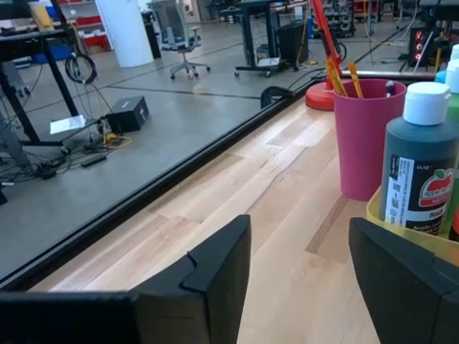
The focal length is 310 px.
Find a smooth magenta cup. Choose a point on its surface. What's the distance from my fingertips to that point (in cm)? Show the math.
Where the fingertips would meet: at (301, 229), depth ≈ 11.0 cm
Smooth magenta cup: at (367, 136), depth ≈ 32.5 cm
Forward = object depth − fingertip depth = 32.5 − 11.0 = 21.5 cm
Right of the fingertips ≈ 9.0 cm
Down from the fingertips ≈ -6.0 cm
Total distance = √(forward² + right² + down²) = √(21.5² + 9.0² + (-6.0)²) = 24.1 cm
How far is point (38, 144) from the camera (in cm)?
239.8
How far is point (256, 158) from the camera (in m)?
0.491
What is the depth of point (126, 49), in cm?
425.4
